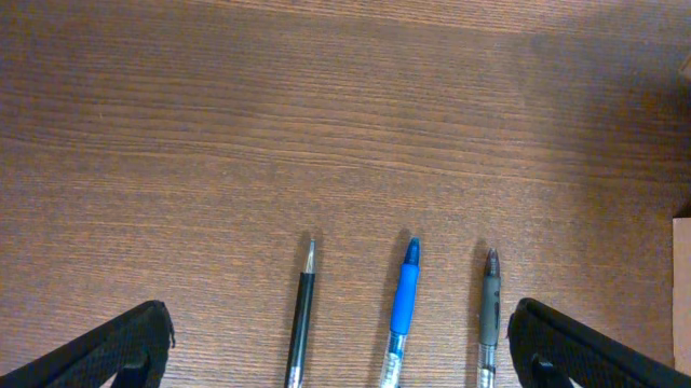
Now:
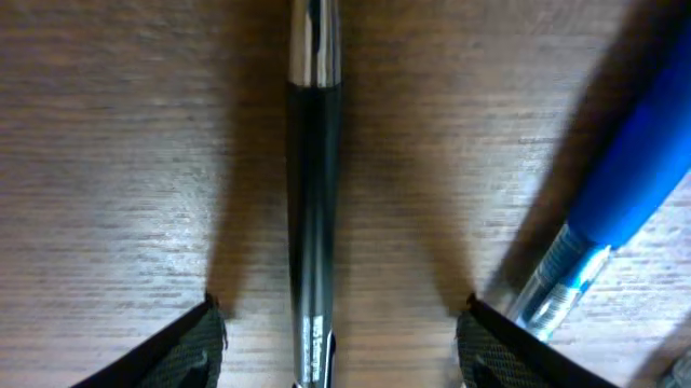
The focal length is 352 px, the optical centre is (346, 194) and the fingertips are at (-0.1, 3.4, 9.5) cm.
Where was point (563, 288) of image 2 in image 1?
[392, 355]
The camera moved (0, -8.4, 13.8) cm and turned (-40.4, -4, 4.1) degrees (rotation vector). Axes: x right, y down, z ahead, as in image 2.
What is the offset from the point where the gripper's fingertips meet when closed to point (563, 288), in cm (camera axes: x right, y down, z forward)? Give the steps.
Match in image 1: (392, 355)
Lens distortion: small
With the camera's turn undone = (392, 355) rotated by (40.4, 4, -4.1) degrees = (417, 90)
Disparity in y = 90 − 288 = -198 px
Pixels from centre = 90 − 194 = -104 px
Depth = (focal length × move down − pixels from centre × move ahead) ÷ disparity = (352 × (-8.4) − (-104) × 13.8) ÷ (-198) = (-2956.8 − (-1435.2)) ÷ (-198) = -1521.6 ÷ (-198) = 7.7 cm
Right of the camera = (x − centre x) × depth ÷ focal length = (563 − 346) × 7.7 ÷ 352 = 4.7 cm
Down from the camera = (y − centre y) × depth ÷ focal length = (288 − 194) × 7.7 ÷ 352 = 2.1 cm
Offset = (right, down, depth) − fingertips = (4.7, 2.1, 7.7) − (-0.1, 3.4, 9.5) = (4.8, -1.3, -1.8) cm
Would closing now pinch that exact spot? no
